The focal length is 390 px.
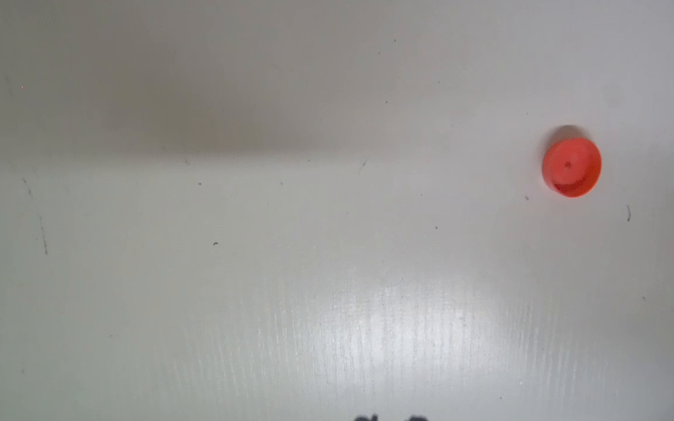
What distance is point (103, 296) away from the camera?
0.628ft

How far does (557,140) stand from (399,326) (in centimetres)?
11.4

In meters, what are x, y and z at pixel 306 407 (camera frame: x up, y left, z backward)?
(-0.094, 0.014, -0.203)

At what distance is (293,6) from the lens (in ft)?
0.55

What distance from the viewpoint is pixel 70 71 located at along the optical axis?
17.3 cm

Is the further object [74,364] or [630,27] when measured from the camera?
[74,364]

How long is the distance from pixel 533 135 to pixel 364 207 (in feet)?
0.28

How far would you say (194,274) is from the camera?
7.44 inches

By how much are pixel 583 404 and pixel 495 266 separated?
3.87 inches

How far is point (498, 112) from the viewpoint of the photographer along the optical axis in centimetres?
17.3

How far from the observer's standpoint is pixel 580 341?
0.20 meters

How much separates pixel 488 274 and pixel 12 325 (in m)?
0.22

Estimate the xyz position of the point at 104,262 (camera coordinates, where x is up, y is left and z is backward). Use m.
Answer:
(-0.021, 0.100, -0.188)

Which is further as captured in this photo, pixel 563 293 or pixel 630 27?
pixel 563 293

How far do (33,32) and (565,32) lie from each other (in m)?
0.22

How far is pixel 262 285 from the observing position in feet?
0.62

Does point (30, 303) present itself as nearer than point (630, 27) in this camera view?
No

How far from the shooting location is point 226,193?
18.2cm

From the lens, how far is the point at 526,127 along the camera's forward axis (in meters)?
0.17

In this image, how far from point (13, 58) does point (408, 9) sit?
0.16m

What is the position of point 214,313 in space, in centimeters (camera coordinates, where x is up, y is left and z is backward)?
(-4.5, 5.6, -19.3)
